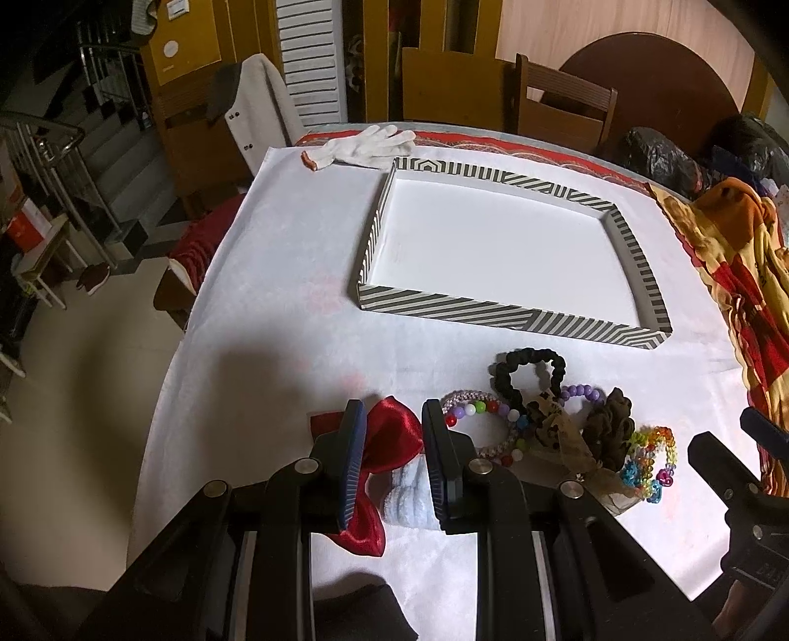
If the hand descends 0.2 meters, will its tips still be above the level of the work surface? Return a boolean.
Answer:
False.
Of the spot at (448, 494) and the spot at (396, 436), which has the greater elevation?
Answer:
The spot at (448, 494).
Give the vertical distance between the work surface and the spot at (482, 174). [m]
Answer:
0.026 meters.
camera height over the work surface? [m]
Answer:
0.226 meters.
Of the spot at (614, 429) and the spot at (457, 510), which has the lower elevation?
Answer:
The spot at (614, 429).
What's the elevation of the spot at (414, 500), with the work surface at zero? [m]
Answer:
0.036 meters.
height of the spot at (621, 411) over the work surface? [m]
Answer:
0.025 meters.
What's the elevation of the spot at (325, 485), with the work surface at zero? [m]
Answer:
0.140 meters.
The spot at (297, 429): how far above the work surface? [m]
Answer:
0.000 meters.
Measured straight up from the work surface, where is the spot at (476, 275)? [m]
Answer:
0.000 meters.
